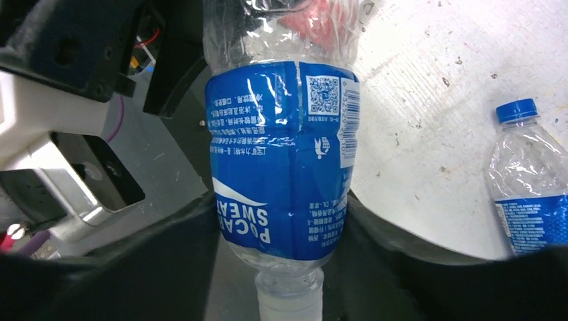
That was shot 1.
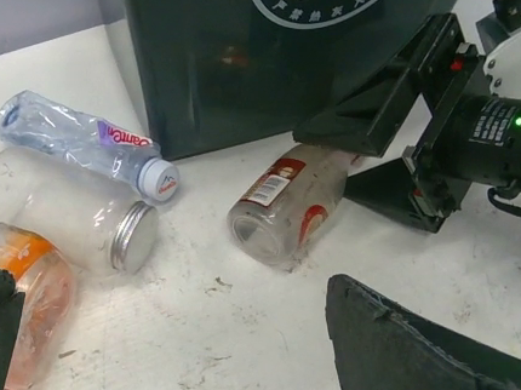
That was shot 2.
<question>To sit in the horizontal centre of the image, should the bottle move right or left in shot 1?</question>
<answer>Left</answer>
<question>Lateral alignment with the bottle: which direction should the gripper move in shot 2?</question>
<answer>Left</answer>
